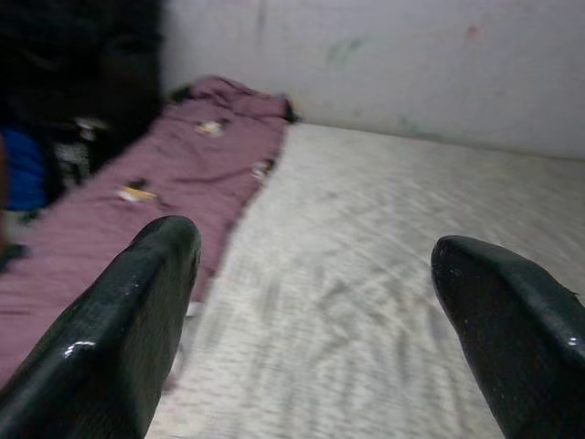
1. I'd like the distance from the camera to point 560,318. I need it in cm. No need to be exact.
The camera is 6 centimeters from point 560,318.
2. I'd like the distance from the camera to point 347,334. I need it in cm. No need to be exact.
The camera is 59 centimeters from point 347,334.
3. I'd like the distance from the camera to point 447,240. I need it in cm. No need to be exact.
The camera is 10 centimeters from point 447,240.
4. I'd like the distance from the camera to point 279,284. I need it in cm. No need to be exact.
The camera is 67 centimeters from point 279,284.
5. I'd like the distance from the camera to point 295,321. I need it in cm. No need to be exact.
The camera is 60 centimeters from point 295,321.
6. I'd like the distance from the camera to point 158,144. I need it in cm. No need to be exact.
The camera is 108 centimeters from point 158,144.
